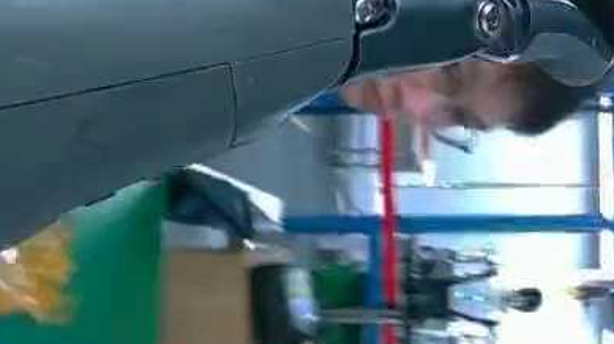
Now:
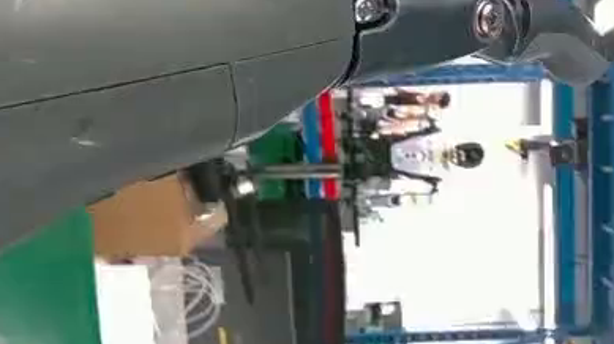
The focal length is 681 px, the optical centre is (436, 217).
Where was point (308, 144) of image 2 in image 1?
[369, 290]
